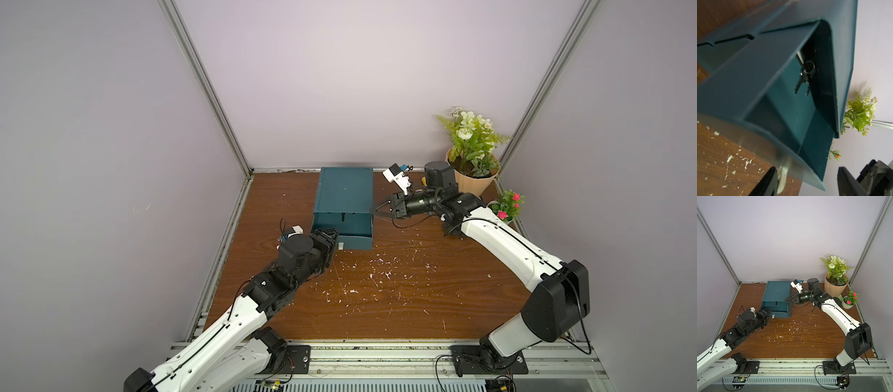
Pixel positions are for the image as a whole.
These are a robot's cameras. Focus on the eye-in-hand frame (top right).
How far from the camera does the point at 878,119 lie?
2.270ft

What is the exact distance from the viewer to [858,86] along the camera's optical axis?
0.589m

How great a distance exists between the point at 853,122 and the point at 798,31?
23.86 inches

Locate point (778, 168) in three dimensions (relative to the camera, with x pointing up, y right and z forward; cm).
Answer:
(-7.2, -1.7, 11.6)

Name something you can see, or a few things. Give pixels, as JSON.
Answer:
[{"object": "keys", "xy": [805, 76]}]

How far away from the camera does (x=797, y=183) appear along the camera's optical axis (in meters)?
0.605

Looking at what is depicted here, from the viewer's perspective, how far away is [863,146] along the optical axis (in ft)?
2.193

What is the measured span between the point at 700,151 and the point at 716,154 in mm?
31

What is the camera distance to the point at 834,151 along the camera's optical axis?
0.598 metres

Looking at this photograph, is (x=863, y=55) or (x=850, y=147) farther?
(x=850, y=147)

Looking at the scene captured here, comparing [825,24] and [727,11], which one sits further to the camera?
[727,11]

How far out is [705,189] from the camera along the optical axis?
0.225 metres

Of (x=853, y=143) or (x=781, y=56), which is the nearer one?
(x=781, y=56)

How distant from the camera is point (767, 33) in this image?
0.097 metres

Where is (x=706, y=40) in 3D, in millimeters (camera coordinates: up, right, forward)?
(68, -111, 161)

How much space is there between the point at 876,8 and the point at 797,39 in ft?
1.516

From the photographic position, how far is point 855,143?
0.694 m

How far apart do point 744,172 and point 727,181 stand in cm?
4.2
